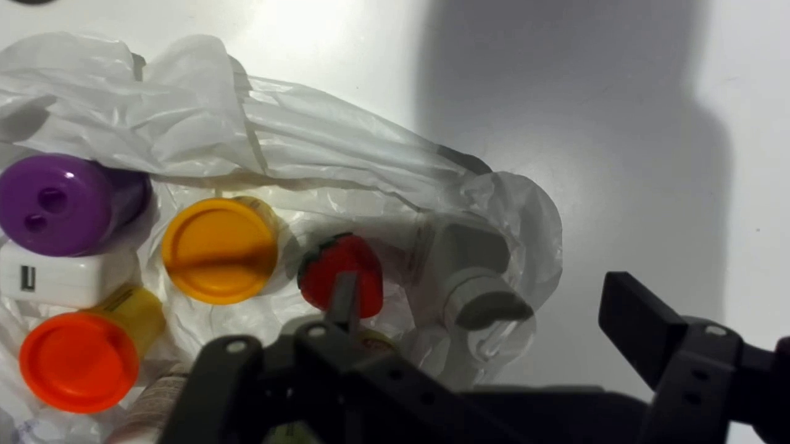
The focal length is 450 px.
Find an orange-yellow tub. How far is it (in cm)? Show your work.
Pixel: (220, 249)
Endpoints: (161, 251), (278, 251)
Size in the image = 278 - 161 = 117 px
Real size ≈ 5.2 cm
Distance from the camera = focal length × real size / size in the image = 450 × 5.2 / 117 = 20.0 cm
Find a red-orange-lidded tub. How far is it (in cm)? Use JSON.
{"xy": [79, 362], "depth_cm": 21.8}
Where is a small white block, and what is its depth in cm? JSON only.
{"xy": [68, 278], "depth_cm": 21.3}
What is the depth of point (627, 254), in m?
0.290
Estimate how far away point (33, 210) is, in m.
0.192
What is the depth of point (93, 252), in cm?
21.9
